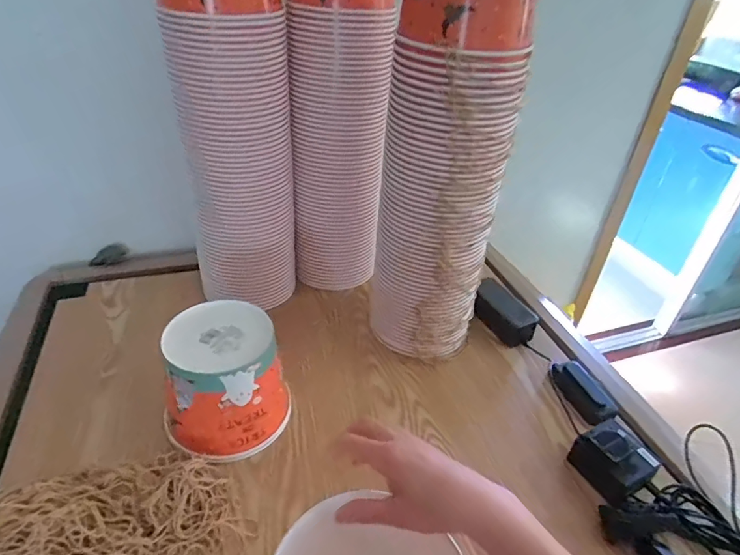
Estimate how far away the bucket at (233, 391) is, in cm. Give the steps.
Opposite edges: (225, 300), (225, 461)
Physical size: about 20.4 cm
Apparent size = 461 - 300 = 161 px
Focal length: about 480 px
Distance from the camera = focal length * physical size / apparent size = 480 * 20.4 / 161 = 60.8 cm
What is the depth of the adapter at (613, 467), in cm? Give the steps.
Opposite edges: (584, 432), (640, 489)
Physical size: about 10.1 cm
Apparent size = sqrt((640 - 584)^2 + (489 - 432)^2) = 80 px
Distance from the camera = focal length * physical size / apparent size = 480 * 10.1 / 80 = 60.6 cm
